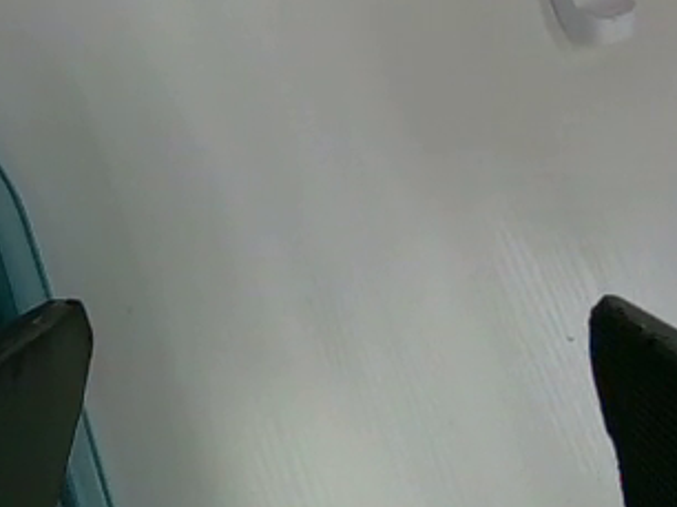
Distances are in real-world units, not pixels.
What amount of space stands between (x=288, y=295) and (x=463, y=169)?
0.111 m

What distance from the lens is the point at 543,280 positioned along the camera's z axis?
44.8cm

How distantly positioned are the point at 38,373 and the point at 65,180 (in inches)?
12.15

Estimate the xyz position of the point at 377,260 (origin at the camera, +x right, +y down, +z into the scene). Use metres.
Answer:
(0.019, 0.003, 0.437)

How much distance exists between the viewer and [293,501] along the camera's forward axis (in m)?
0.426

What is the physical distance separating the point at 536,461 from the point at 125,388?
208 mm

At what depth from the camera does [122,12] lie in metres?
0.425

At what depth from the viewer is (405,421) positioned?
0.435 meters

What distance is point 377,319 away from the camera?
43.5cm

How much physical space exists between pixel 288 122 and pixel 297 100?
1.2 cm

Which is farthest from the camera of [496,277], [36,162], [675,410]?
[496,277]

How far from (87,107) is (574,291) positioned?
10.37 inches

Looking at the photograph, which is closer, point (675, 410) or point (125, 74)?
point (675, 410)

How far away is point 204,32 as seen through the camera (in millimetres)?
430

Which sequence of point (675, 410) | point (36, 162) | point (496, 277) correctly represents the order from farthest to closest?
point (496, 277) → point (36, 162) → point (675, 410)

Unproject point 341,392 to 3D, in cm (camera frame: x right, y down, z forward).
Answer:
(0.1, 6.8, 43.1)

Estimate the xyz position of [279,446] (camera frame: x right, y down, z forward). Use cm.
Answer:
(-2.9, 9.3, 42.6)

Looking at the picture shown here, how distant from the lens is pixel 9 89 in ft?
1.365

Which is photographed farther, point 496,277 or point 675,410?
point 496,277

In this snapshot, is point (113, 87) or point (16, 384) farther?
point (113, 87)

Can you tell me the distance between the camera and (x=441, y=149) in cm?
44.4

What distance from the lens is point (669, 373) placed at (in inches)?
4.53

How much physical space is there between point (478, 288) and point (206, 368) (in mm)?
142
